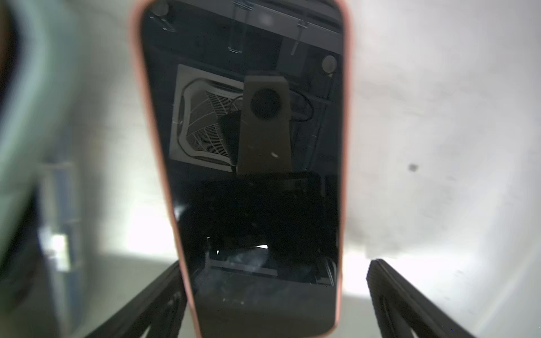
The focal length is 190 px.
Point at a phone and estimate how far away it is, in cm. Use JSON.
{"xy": [243, 67], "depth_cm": 7.1}
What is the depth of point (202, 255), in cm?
8.3
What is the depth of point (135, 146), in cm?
7.9
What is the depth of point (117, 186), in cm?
8.2
